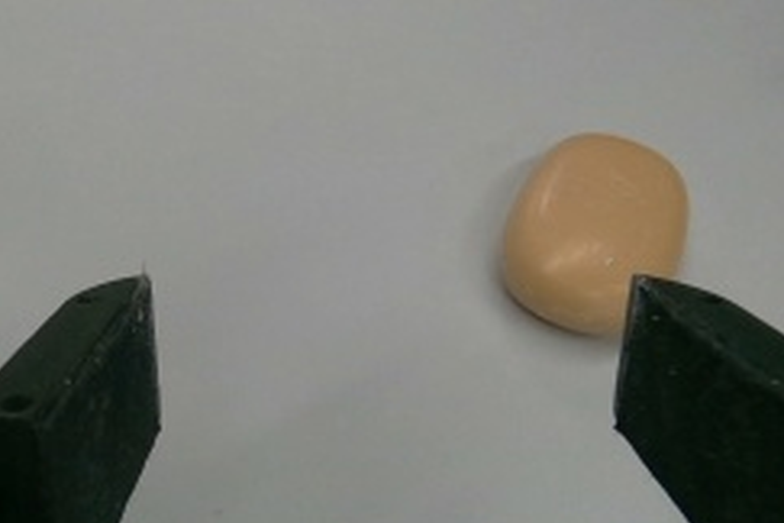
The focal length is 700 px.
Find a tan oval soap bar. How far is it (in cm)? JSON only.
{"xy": [601, 208], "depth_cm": 23.9}
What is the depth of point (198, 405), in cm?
21.2
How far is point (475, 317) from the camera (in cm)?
23.7
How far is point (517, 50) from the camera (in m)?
0.34
